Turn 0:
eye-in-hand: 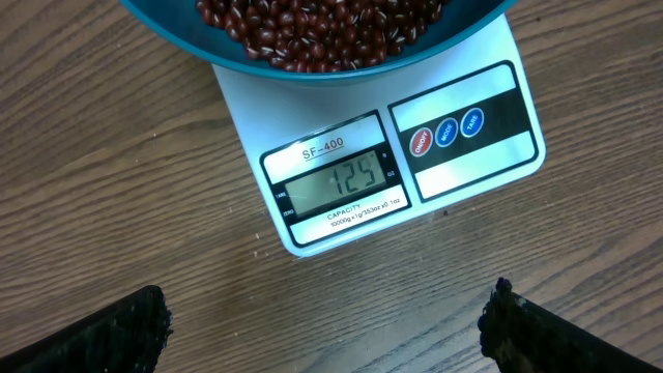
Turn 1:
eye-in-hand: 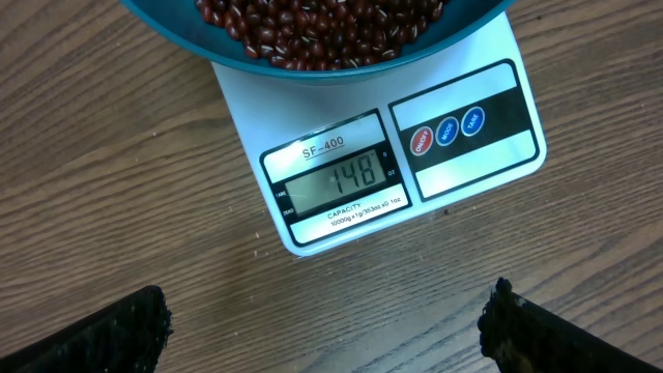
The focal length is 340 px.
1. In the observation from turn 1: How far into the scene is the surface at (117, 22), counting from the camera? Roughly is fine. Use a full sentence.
The estimated depth of the surface at (117, 22) from the camera is 0.20 m.
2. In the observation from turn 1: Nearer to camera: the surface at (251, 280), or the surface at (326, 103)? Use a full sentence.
Weighing the surface at (251, 280) against the surface at (326, 103) for camera distance, the nearer is the surface at (326, 103).
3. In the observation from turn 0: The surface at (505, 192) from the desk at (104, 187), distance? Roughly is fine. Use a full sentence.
The distance separating the surface at (505, 192) and the desk at (104, 187) is roughly 0.24 m.
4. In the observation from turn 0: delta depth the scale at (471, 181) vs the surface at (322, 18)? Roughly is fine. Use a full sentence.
Behind the surface at (322, 18), at a greater camera distance, sits the scale at (471, 181), by 0.04 m.
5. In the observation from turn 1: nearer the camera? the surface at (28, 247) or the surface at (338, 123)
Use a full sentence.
Of the surface at (28, 247) and the surface at (338, 123), nearest the camera position is the surface at (338, 123).
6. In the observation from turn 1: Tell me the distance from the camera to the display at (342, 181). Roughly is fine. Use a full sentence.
The depth of the display at (342, 181) is 0.18 m.
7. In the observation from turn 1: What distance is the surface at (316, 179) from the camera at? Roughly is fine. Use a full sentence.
In camera coordinates, the surface at (316, 179) has a depth of 0.18 m.
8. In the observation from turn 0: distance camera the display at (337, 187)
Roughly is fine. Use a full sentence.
Seen from the camera, the display at (337, 187) lies at a depth of 0.18 m.
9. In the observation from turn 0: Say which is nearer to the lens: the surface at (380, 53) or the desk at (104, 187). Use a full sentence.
Comparing how far the surface at (380, 53) and the desk at (104, 187) are from the camera, the nearer is the surface at (380, 53).
